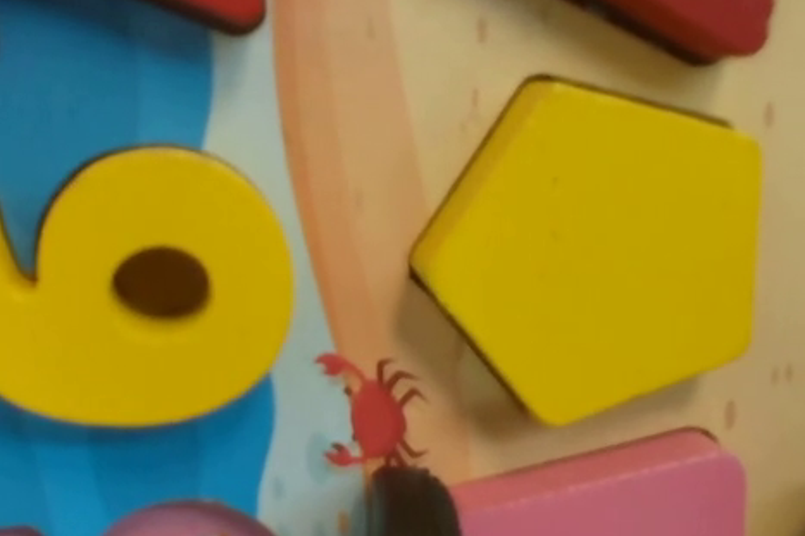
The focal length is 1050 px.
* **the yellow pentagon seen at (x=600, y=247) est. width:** 35 mm.
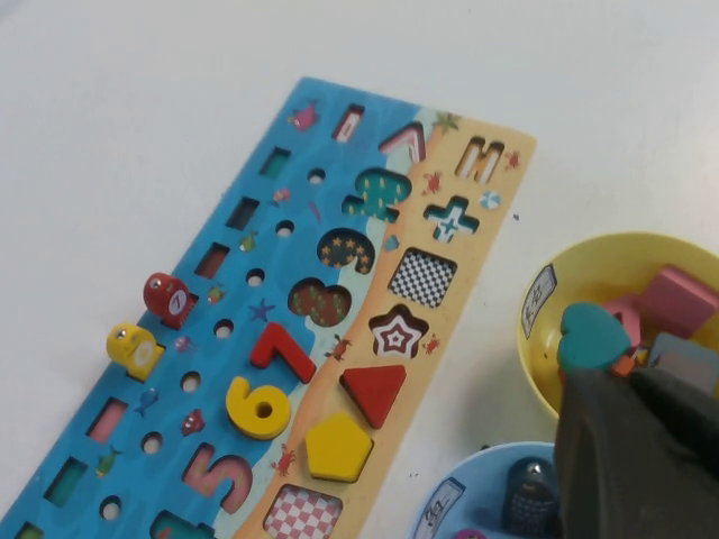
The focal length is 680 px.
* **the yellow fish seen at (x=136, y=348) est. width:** 24 mm.
